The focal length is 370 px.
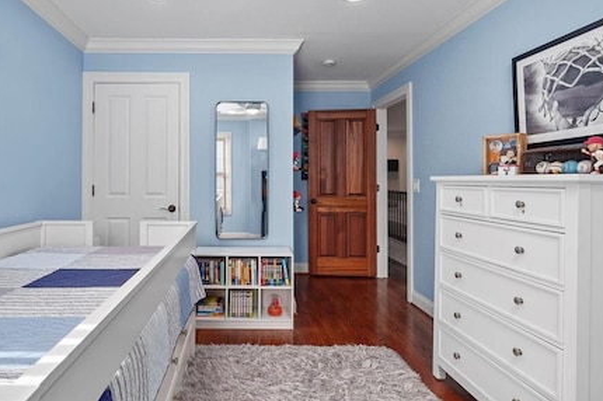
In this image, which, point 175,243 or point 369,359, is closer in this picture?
point 175,243

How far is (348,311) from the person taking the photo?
3.38m

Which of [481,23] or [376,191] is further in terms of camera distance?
[376,191]

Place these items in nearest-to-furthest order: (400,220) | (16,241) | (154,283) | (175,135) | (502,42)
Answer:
1. (154,283)
2. (16,241)
3. (502,42)
4. (175,135)
5. (400,220)

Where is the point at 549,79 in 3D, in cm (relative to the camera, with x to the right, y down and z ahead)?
(125, -64, 209)

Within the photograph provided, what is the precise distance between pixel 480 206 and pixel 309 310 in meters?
1.90

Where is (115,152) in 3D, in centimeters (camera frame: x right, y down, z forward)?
(-158, -41, 290)

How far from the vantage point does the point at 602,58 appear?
71.0 inches

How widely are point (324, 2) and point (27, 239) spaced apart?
2333 mm

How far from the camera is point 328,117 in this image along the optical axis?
4.41 meters

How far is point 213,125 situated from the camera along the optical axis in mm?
3030

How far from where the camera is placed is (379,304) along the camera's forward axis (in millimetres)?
3612

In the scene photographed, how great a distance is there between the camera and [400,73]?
153 inches

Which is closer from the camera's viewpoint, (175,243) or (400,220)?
(175,243)

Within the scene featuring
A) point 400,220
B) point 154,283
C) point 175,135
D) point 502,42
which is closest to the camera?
point 154,283

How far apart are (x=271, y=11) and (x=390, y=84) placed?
202 cm

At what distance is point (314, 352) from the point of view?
251 centimetres

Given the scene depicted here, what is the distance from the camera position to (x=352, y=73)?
4.18 m

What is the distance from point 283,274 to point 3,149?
2.07 m

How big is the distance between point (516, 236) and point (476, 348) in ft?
2.02

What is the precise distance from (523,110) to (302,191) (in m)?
2.73

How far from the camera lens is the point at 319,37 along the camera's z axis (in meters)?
2.98

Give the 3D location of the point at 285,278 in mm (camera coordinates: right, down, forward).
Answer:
(-150, 600, 2951)
